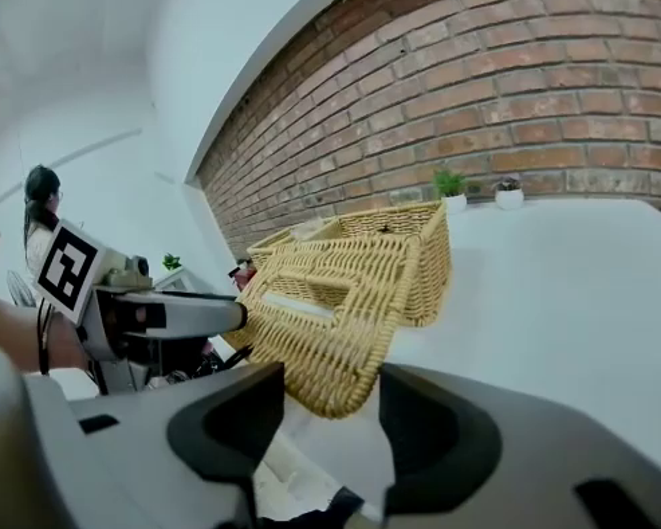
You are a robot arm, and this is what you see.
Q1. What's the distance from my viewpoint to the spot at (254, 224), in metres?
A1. It's roughly 1.293m from the lens.

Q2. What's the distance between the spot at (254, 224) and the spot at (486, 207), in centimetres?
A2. Around 126.1cm.

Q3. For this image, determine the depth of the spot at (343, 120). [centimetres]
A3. The depth is 56.6cm.

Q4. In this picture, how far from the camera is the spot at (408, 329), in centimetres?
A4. I'd say 18.6cm.

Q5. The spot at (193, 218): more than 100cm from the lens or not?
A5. Yes.

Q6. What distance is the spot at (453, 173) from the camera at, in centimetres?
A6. Somewhere near 45.3cm.

